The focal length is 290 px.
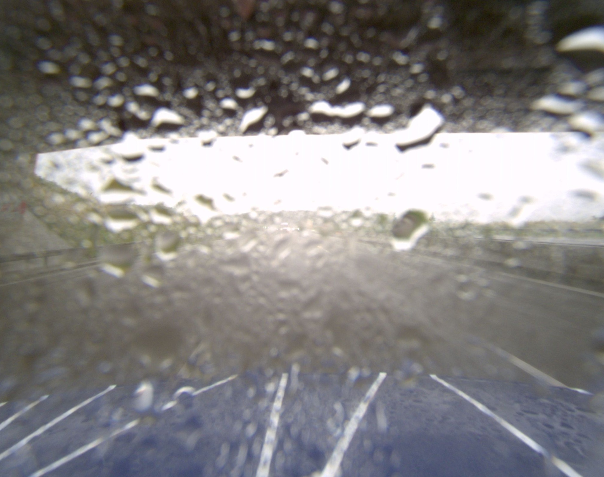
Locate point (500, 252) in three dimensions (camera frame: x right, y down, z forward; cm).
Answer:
(678, 45, 1038)

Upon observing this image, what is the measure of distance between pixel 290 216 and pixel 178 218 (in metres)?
44.8

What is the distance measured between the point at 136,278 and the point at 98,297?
278 centimetres

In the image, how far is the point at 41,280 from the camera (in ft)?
32.5

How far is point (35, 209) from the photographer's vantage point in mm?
18666

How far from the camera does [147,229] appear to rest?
30.7 metres

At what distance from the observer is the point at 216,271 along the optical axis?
11.1 meters

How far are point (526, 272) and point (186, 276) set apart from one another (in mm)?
10780

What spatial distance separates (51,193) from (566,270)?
30.9 meters

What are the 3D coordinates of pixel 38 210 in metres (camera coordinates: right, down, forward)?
(-18.07, -1.94, 18.65)

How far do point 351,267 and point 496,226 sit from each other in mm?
38117

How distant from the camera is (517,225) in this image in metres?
37.1

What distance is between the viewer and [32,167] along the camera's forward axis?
52.2 ft

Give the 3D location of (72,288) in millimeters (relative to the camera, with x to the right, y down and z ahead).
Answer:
(-6923, 1500, 8330)

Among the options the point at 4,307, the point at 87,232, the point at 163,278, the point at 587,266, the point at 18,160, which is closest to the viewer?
the point at 4,307

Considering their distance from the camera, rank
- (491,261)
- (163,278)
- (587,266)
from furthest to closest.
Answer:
(491,261) > (163,278) > (587,266)

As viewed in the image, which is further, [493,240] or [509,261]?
[493,240]

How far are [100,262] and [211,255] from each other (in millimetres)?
5718

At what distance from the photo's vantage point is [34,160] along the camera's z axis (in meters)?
16.0

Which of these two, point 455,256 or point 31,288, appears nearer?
point 31,288

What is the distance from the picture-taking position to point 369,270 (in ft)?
33.5

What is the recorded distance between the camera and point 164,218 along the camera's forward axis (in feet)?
130
